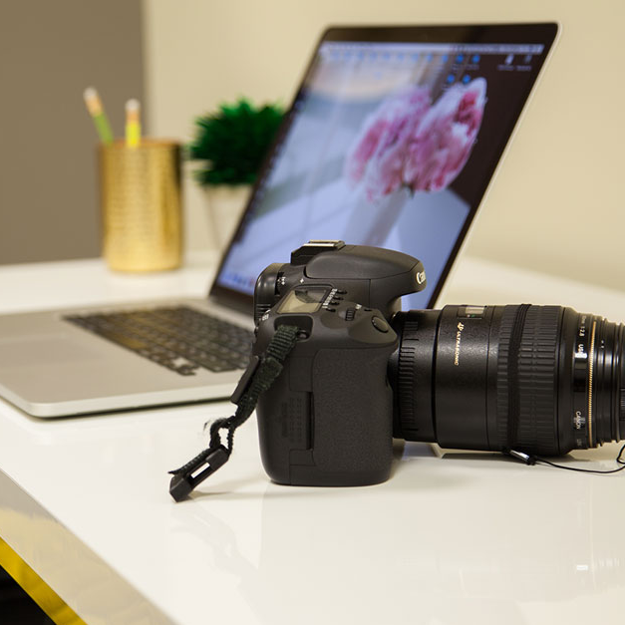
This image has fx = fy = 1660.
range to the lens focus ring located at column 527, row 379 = 0.86 m
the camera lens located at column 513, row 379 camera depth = 0.86 m
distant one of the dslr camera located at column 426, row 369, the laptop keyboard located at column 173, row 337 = the laptop keyboard
